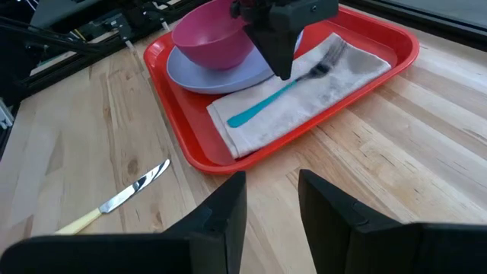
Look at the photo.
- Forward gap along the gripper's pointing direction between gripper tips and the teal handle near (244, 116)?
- Close to 0.237 m.
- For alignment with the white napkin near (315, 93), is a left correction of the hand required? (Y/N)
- N.
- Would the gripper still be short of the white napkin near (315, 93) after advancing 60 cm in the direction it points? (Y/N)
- N.
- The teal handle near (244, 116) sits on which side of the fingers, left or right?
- Looks like left.
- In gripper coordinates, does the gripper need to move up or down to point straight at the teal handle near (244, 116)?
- Shift down.
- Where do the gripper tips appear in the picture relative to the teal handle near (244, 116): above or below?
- The gripper tips appear below the teal handle near (244, 116) in the picture.
